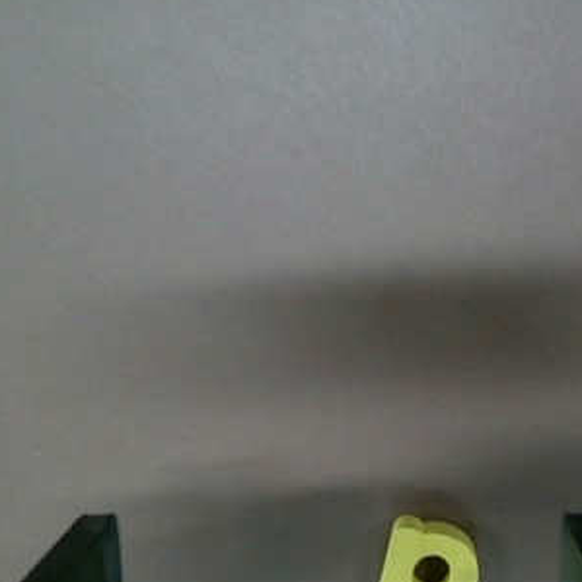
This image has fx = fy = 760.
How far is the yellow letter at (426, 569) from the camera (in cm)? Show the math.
Actual span ≈ 2.5 cm
Edges: (386, 560), (477, 580)
Span in the image = √((477 - 386)² + (580 - 560)²) = 93 px
Distance from the camera = focal length × actual span / span in the image = 760 × 2.5 / 93 = 20.4 cm
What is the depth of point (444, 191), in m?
0.193
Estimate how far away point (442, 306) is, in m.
0.196
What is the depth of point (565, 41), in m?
0.189
